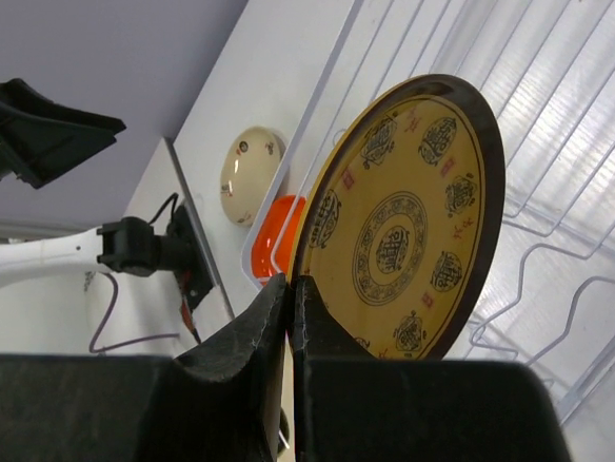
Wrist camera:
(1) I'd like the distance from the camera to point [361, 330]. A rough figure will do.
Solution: It's roughly 0.18 m from the lens.
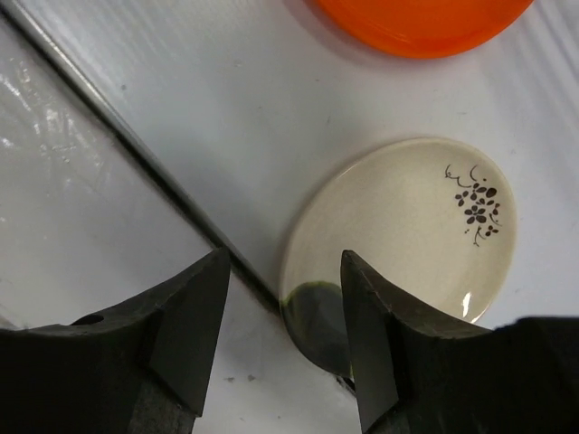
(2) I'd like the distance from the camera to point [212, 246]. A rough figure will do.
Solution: It's roughly 0.18 m from the lens.
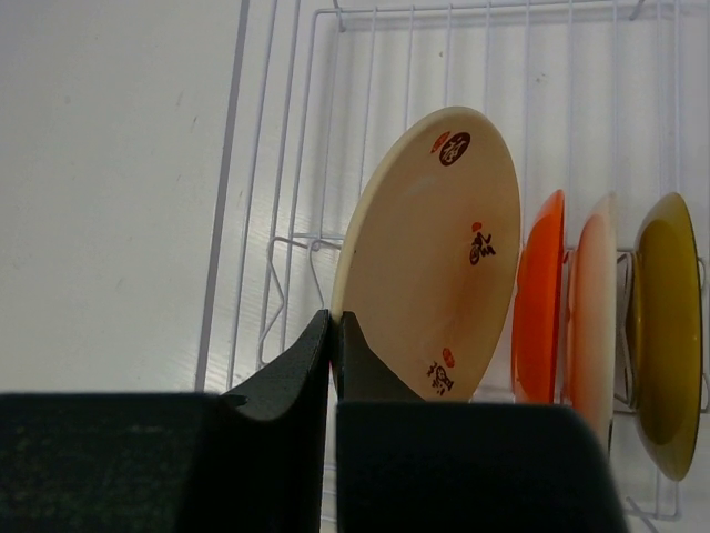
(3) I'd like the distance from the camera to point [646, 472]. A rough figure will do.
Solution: It's roughly 0.29 m from the lens.
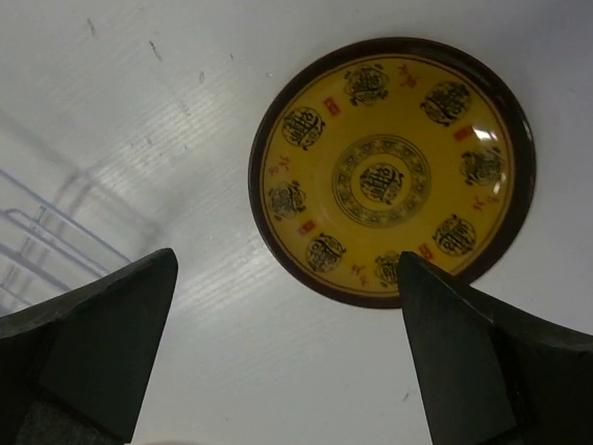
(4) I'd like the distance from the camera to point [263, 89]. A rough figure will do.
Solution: It's roughly 0.22 m from the lens.
